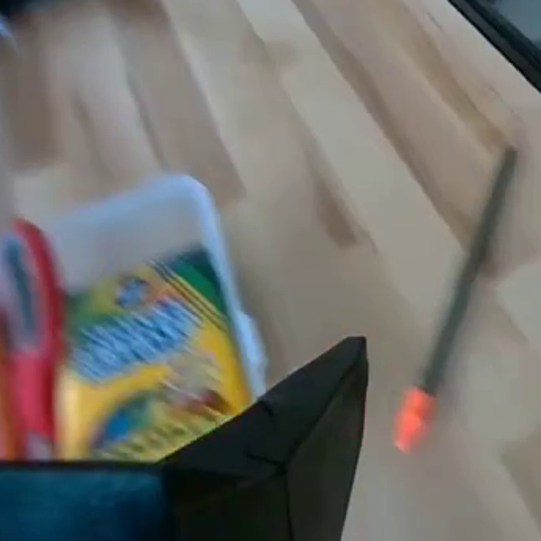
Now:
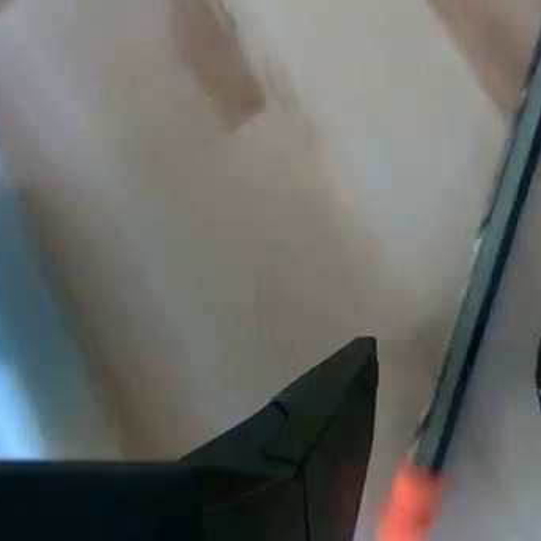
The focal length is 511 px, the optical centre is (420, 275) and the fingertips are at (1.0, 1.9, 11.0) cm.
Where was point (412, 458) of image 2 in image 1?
[420, 383]
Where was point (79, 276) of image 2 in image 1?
[258, 307]
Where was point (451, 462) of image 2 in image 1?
[441, 389]
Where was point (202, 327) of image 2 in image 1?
[315, 329]
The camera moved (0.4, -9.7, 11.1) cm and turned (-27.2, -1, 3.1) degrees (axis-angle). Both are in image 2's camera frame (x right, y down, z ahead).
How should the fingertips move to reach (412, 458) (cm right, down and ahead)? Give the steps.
In image 1: (420, 383)
Lens distortion: small
Without the rotation = (420, 383) rotated by (27.2, 1, -3.1) degrees = (428, 135)
Shift in y = 135 − 458 = -323 px
Pixels from centre = 135 − 275 = -140 px
Depth = (focal length × move down − pixels from centre × move ahead) ÷ shift = (511 × (-9.7) − (-140) × 11.1) ÷ (-323) = (-4956.7 − (-1554)) ÷ (-323) = -3402.7 ÷ (-323) = 10.5 cm
Right of the camera = (x − centre x) × depth ÷ focal length = (412 − 420) × 10.5 ÷ 511 = -0.2 cm
Down from the camera = (y − centre y) × depth ÷ focal length = (458 − 275) × 10.5 ÷ 511 = 3.8 cm
From the fingertips = (right, down, depth) − fingertips = (-0.2, 3.8, 10.5) − (1.0, 1.9, 11.0) = (-1.2, 1.9, -0.5) cm
Between the fingers? maybe
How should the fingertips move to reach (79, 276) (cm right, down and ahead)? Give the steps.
In image 1: (258, 307)
Lens distortion: small
Without the rotation = (258, 307) rotated by (27.2, 1, -3.1) degrees = (250, 62)
Shift in y = 62 − 276 = -214 px
Pixels from centre = 62 − 275 = -213 px
Depth = (focal length × move down − pixels from centre × move ahead) ÷ shift = (511 × (-9.7) − (-213) × 11.1) ÷ (-214) = (-4956.7 − (-2364.3)) ÷ (-214) = -2592.4 ÷ (-214) = 12.1 cm
Right of the camera = (x − centre x) × depth ÷ focal length = (79 − 420) × 12.1 ÷ 511 = -8.1 cm
Down from the camera = (y − centre y) × depth ÷ focal length = (276 − 275) × 12.1 ÷ 511 = 0.0 cm
From the fingertips = (right, down, depth) − fingertips = (-8.1, 0.0, 12.1) − (1.0, 1.9, 11.0) = (-9.1, -1.9, 1.1) cm
Between the fingers? no
